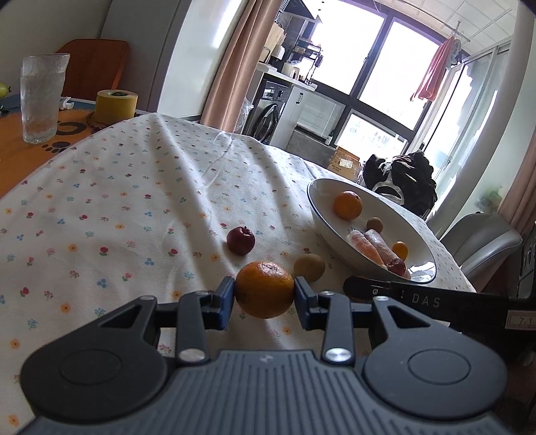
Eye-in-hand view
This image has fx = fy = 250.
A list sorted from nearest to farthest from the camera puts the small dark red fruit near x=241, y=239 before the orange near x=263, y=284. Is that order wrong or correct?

wrong

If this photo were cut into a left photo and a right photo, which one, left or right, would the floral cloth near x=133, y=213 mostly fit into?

left

